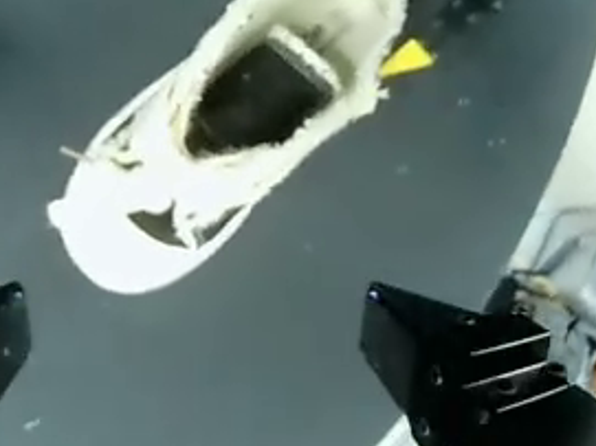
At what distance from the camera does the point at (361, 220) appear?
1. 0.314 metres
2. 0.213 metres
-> 1. 0.314 metres
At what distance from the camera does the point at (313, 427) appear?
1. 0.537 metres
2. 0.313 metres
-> 2. 0.313 metres
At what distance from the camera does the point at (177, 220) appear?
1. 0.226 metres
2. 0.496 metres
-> 1. 0.226 metres
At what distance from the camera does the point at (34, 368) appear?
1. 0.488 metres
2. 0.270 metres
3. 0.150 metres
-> 2. 0.270 metres
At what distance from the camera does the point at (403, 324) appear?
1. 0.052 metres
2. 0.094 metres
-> 2. 0.094 metres
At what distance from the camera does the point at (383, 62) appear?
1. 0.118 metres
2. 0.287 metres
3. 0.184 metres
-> 2. 0.287 metres
